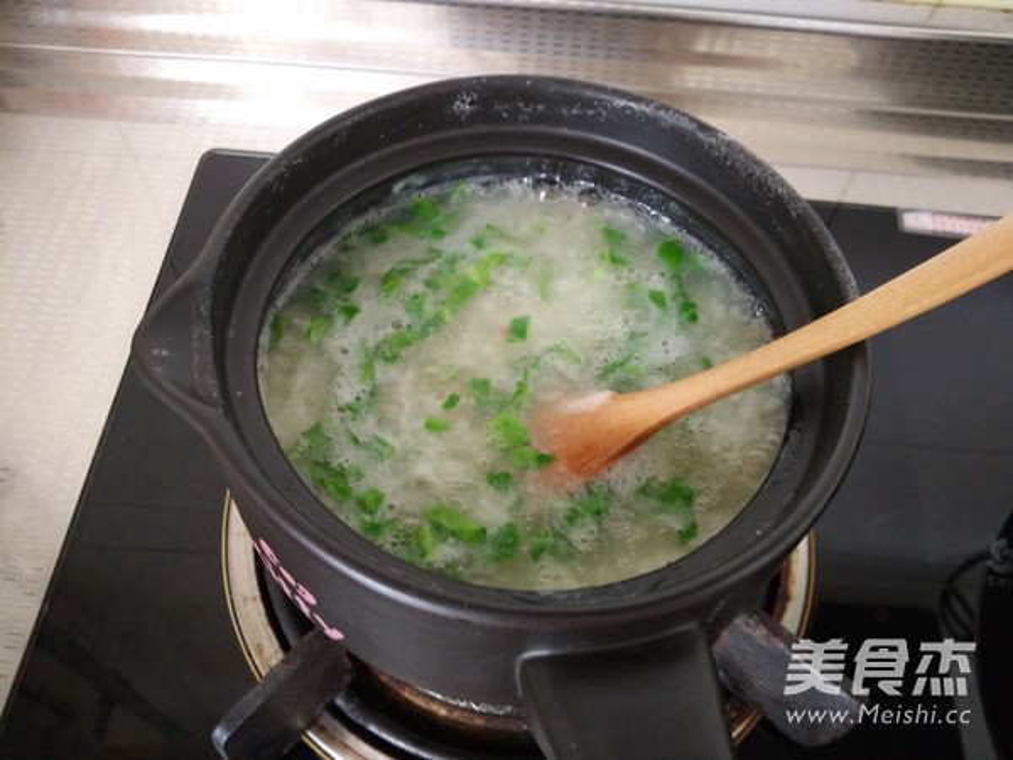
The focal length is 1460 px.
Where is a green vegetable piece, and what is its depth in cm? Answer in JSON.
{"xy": [456, 524], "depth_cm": 47.5}
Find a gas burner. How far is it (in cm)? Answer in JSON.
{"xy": [416, 708], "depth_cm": 51.1}
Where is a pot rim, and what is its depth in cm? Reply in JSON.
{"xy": [517, 602], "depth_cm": 39.7}
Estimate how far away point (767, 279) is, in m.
0.490
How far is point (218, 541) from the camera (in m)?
0.550
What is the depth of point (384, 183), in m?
0.508
